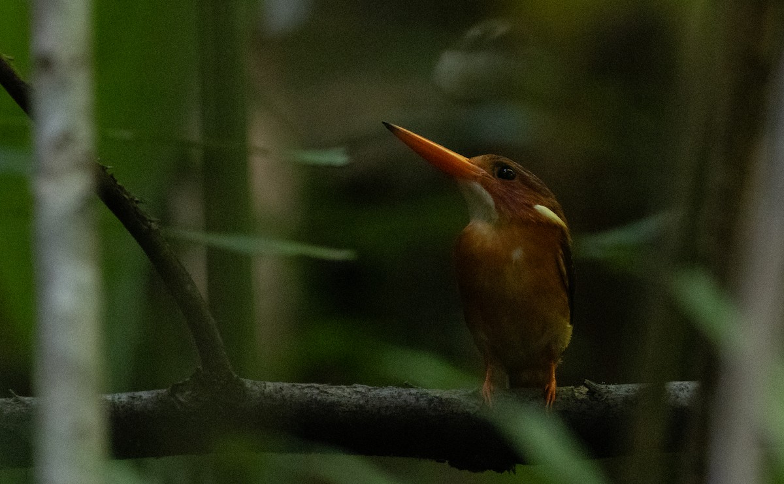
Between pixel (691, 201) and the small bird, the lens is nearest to pixel (691, 201).
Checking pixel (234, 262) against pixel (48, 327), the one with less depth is pixel (48, 327).
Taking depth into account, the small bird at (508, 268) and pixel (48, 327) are 24.9 cm apart.
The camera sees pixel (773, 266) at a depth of 24.2 cm.
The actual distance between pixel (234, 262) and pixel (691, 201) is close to 10.0 cm.
